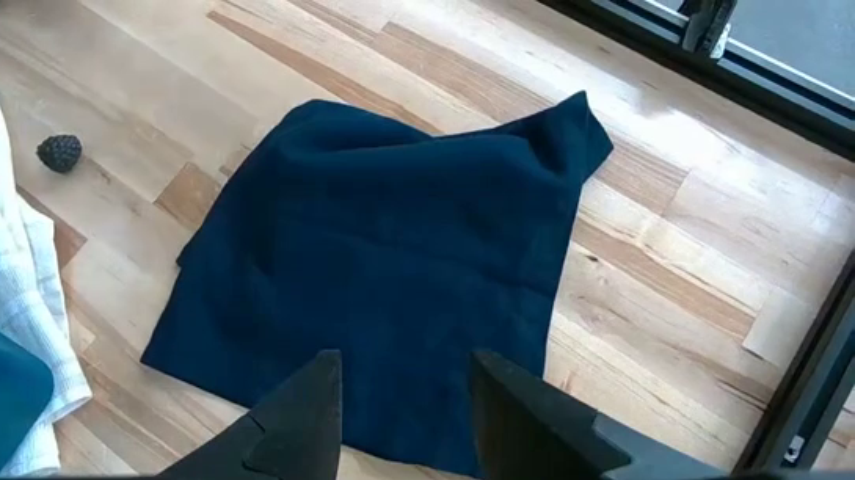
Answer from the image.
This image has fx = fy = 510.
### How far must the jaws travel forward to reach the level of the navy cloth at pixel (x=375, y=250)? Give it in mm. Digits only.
200

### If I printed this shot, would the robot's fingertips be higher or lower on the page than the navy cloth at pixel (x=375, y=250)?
Lower.

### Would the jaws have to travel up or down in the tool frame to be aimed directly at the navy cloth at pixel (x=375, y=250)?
down

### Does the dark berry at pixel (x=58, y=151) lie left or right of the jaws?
left

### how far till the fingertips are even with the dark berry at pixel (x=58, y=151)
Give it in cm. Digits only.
25.1

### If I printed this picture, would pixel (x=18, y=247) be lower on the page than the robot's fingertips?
No.

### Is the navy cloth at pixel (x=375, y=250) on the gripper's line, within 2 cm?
No.

